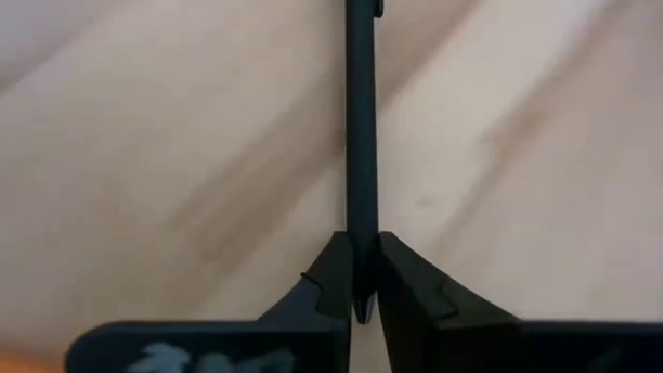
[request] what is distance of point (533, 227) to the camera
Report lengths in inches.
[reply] 4.9
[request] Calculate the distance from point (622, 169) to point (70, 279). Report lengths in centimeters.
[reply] 19.4
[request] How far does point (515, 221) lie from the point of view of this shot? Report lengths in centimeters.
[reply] 12.3
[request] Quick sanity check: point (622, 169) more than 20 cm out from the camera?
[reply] no
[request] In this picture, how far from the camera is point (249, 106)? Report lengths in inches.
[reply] 4.7
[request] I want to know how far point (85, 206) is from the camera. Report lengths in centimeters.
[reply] 10.5
